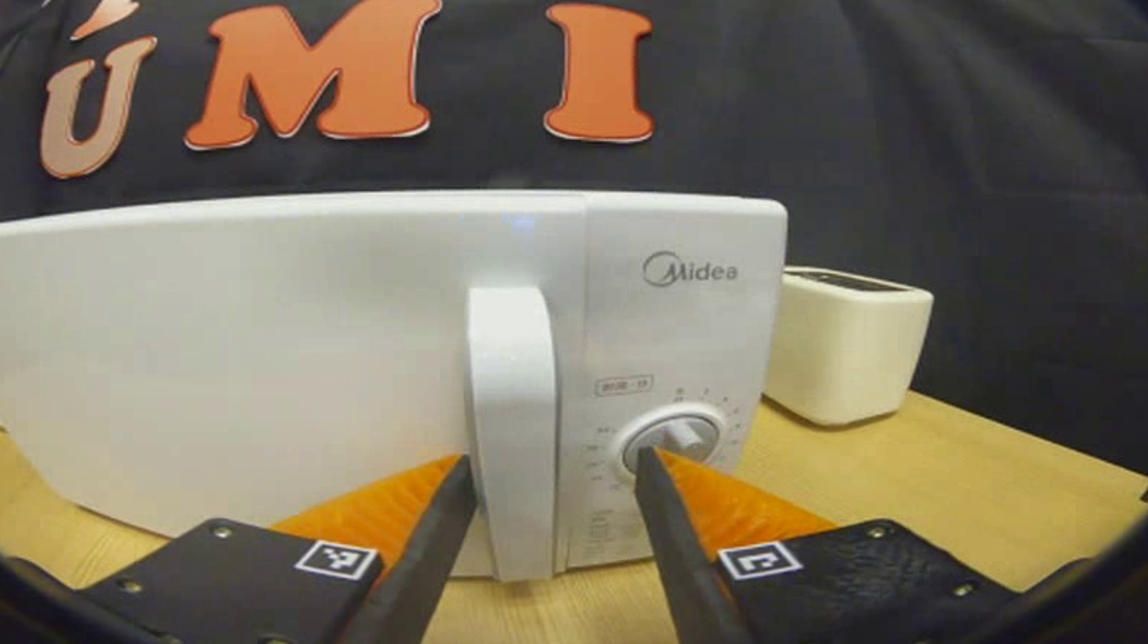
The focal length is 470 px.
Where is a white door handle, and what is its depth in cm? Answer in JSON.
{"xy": [514, 430], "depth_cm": 11.7}
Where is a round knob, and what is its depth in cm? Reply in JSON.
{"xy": [679, 440], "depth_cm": 14.4}
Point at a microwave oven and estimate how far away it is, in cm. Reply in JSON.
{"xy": [358, 371], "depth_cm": 13.0}
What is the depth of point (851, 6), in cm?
63.8
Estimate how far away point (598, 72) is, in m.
0.61
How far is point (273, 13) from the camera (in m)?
0.51
